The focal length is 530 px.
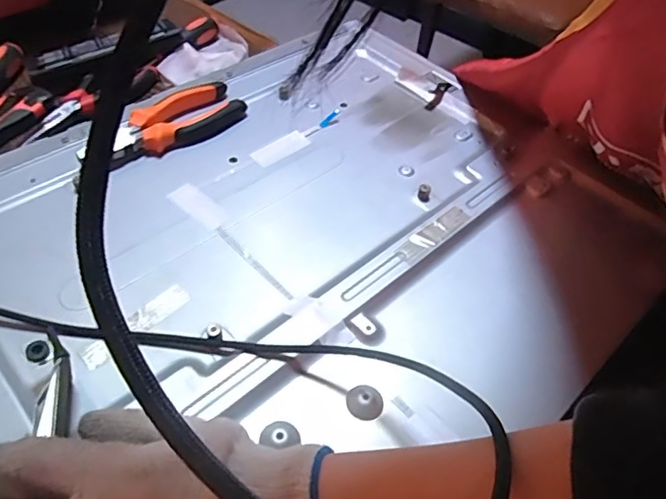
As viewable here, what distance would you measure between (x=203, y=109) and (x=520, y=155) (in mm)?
304

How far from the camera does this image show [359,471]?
0.247 metres

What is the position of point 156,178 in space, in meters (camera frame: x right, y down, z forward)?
(-0.151, -0.060, 0.455)

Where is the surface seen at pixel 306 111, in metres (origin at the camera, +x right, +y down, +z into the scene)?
(-0.026, -0.137, 0.532)

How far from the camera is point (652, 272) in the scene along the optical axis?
1.408ft

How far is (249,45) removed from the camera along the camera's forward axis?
24.29 inches

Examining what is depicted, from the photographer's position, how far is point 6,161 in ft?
1.459

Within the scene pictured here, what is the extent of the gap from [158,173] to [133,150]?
2.8 cm

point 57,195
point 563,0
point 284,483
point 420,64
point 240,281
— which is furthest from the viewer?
point 563,0

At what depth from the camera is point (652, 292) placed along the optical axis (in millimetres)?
416

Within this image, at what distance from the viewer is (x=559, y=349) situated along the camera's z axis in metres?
0.376

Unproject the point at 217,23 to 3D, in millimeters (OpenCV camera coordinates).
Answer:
(-133, -261, 617)

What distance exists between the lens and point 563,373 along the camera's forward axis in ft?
1.191

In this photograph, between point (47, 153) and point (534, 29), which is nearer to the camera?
point (47, 153)

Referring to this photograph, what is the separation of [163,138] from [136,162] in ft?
0.103

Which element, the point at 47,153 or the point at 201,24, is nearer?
the point at 47,153

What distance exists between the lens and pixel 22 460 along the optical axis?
247mm

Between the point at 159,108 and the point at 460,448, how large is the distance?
0.389 meters

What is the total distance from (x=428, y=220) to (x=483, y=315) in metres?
0.094

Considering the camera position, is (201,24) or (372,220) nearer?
(372,220)

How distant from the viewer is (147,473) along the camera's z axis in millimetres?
246

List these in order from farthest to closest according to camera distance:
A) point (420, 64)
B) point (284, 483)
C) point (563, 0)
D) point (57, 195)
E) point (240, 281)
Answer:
point (563, 0)
point (420, 64)
point (57, 195)
point (240, 281)
point (284, 483)

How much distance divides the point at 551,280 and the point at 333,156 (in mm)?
214
